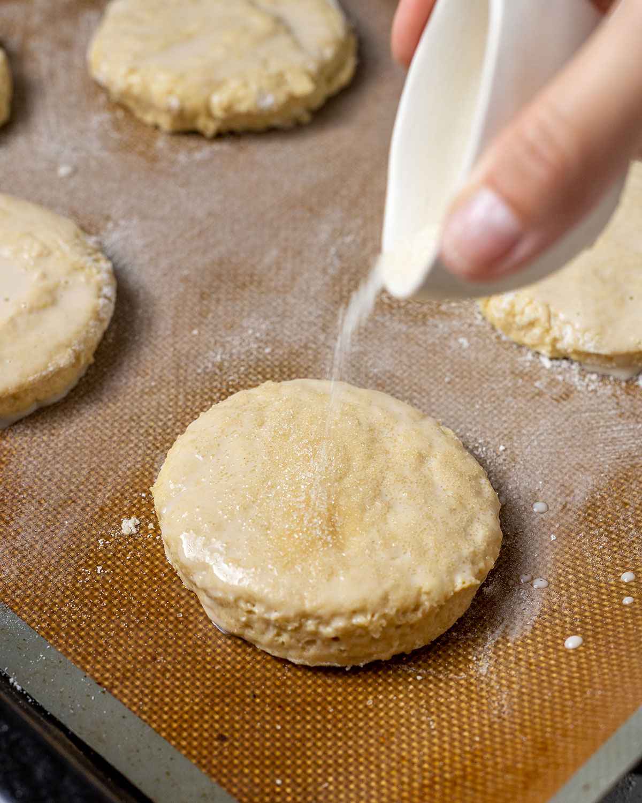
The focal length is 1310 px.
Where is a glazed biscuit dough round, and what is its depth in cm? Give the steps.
Location: (326, 522)
Opposite edges: (155, 486), (494, 560)
Size in the image = sqrt((494 - 155)^2 + (560 - 486)^2) = 347 px
Physical size ≈ 6.8 cm
Depth = focal length * physical size / size in the image = 1310 * 6.8 / 347 = 25.7 cm
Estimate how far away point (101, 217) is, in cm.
34.0
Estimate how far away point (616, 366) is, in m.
0.299
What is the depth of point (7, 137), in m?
0.362
